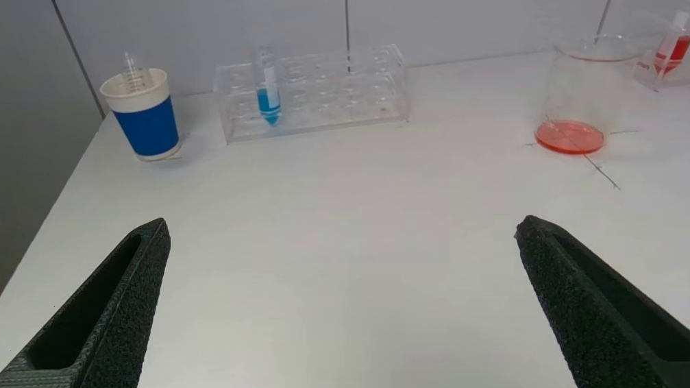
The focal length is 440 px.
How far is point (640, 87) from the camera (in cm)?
56.5
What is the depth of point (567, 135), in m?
0.48
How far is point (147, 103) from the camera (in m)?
0.50
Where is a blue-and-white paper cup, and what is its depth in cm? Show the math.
Position in the image: (142, 110)
Endpoints: (118, 121), (173, 110)
Size in the image = √((173 − 118)² + (121 − 110)²) = 56 px
Actual size ≈ 6.4 cm
Distance from the camera = focal length × actual size / size in the image = 440 × 6.4 / 56 = 50.3 cm
